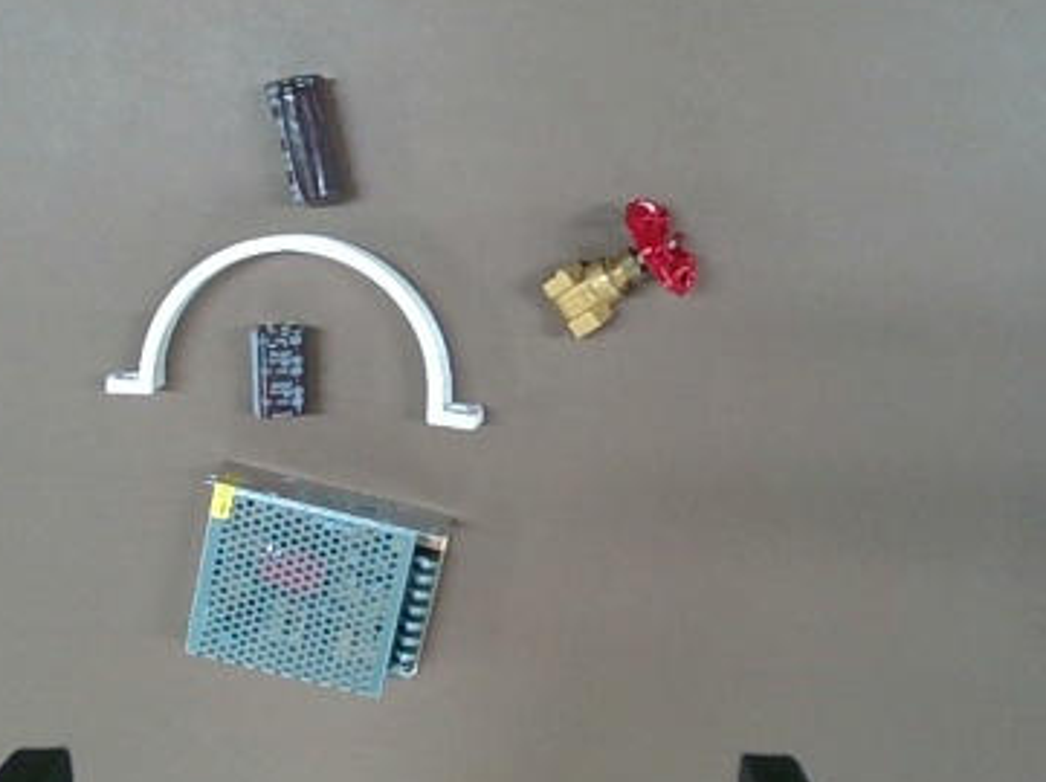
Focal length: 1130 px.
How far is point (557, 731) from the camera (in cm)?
64.2
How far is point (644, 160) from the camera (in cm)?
57.6
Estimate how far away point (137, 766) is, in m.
0.661
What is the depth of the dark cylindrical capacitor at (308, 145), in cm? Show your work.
Real span ~ 6.4 cm
Edges: (296, 76), (320, 204)
Span in the image = sqrt((320 - 296)**2 + (204 - 76)**2) = 130 px
Depth = focal length * real span / span in the image = 1130 * 6.4 / 130 = 55.6 cm
